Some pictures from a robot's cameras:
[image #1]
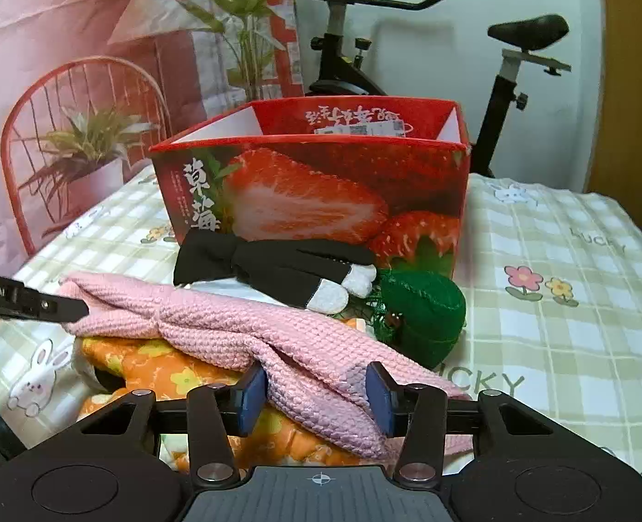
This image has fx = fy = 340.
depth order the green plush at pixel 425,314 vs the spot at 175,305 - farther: green plush at pixel 425,314
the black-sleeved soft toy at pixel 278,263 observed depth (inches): 10.9
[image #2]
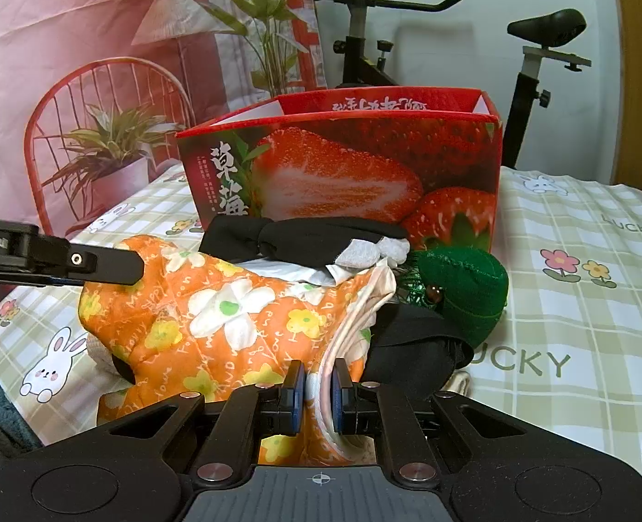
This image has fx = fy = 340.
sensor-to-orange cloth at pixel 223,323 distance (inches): 6.1
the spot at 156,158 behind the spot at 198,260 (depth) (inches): 20.3
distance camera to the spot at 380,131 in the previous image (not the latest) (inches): 17.6
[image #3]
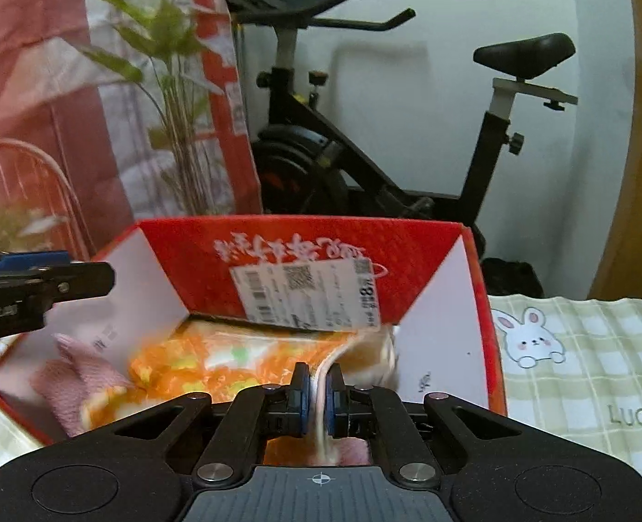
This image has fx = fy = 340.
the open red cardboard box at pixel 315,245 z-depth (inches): 10.9
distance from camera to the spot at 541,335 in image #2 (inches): 7.7
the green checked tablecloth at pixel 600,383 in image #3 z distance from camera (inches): 9.1
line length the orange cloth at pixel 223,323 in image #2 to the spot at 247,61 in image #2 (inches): 34.8
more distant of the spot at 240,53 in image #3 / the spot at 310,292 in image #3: spot at 240,53 in image #3
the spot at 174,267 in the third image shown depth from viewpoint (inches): 13.0
